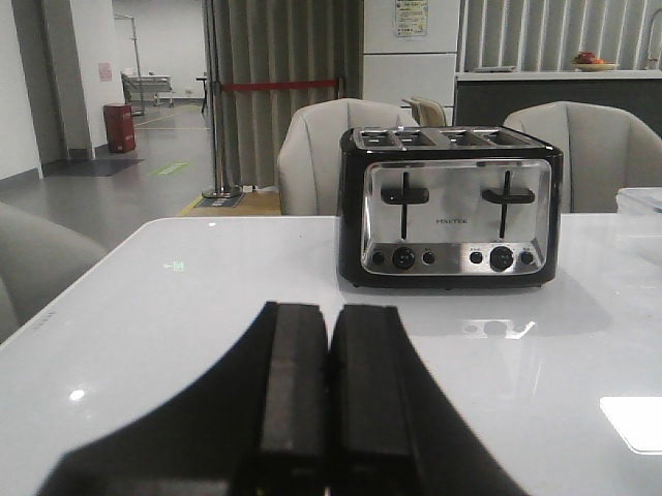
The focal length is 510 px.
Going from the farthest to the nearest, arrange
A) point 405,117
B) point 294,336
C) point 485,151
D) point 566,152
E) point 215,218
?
point 405,117 > point 566,152 > point 215,218 > point 485,151 > point 294,336

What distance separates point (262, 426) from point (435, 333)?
477 millimetres

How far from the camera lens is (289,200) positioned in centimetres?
143.5

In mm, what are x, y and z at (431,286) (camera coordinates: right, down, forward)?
(121, 75, 613)

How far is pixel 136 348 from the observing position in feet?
1.67

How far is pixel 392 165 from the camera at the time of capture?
57.7 centimetres

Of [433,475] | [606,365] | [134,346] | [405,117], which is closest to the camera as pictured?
[433,475]

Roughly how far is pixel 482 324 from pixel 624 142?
105.7cm

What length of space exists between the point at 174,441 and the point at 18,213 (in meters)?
0.76

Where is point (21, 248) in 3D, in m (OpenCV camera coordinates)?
(-0.407, 0.031, 0.670)

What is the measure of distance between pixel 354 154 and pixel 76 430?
0.38 m

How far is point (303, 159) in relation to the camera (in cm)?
147.3

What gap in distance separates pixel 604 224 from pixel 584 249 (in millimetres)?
145

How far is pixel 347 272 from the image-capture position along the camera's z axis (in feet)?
2.04

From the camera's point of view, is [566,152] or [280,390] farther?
[566,152]

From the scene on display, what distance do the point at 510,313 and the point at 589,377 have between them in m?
0.12

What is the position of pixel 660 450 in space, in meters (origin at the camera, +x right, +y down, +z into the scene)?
(0.237, 0.163, 0.368)

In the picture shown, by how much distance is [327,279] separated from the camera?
664mm

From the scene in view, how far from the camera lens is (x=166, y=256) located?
29.51 inches

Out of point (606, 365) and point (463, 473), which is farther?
point (606, 365)

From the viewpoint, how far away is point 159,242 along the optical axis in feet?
2.65

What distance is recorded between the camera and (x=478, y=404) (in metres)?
0.42

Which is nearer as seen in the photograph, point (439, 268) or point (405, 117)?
point (439, 268)
